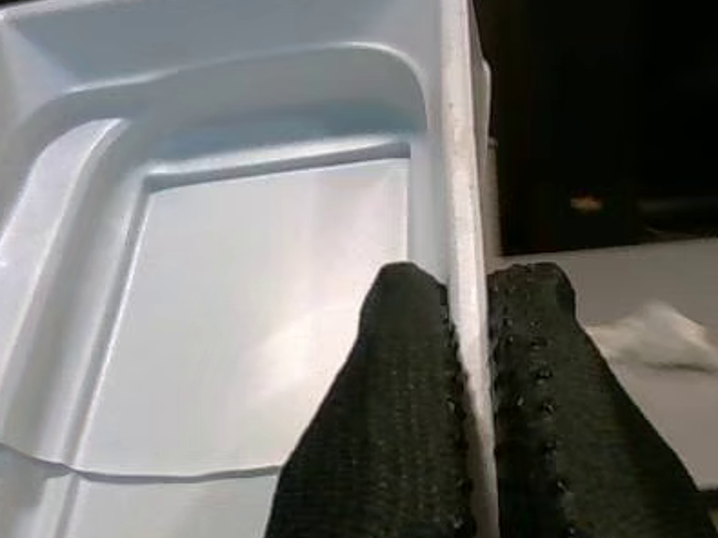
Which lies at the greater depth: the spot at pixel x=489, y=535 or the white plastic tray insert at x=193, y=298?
I think the white plastic tray insert at x=193, y=298.
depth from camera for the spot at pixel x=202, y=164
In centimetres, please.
Roughly 15.4 cm from the viewpoint.
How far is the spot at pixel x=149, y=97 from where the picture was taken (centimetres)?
Its depth is about 15.0 cm.
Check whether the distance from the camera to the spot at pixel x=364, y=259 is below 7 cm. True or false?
false
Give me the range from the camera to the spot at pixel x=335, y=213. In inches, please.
It's about 5.5 in away.
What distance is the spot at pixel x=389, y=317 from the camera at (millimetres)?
Somewhere near 77 mm.
